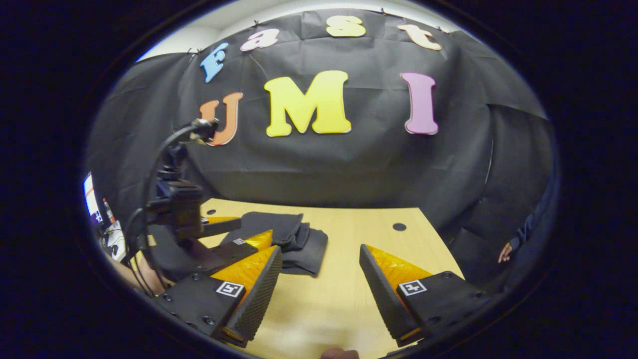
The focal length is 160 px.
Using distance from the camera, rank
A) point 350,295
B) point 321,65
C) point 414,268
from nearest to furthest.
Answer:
point 414,268 → point 350,295 → point 321,65

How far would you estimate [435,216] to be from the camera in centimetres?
62.1

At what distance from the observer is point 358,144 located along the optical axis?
574mm

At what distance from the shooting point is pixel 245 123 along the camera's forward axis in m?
0.635

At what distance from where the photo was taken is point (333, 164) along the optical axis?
0.620 meters

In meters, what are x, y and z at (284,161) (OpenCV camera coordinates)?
(-0.151, -0.106, 0.653)

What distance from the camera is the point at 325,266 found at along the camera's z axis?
0.387m

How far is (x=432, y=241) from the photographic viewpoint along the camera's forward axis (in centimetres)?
41.7

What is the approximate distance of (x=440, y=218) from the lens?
0.609 meters

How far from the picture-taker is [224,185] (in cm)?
75.6

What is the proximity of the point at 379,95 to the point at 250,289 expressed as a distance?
0.671 metres

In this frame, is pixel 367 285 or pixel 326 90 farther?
pixel 326 90

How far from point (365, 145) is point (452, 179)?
0.467m

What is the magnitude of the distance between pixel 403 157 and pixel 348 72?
0.452m

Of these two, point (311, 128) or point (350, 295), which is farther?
point (311, 128)

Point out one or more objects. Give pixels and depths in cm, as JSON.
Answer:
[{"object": "jeans", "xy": [294, 242], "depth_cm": 39.3}]

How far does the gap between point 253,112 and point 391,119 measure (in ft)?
1.917

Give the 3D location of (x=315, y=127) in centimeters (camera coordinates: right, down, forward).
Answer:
(-2.1, -24.6, 58.2)
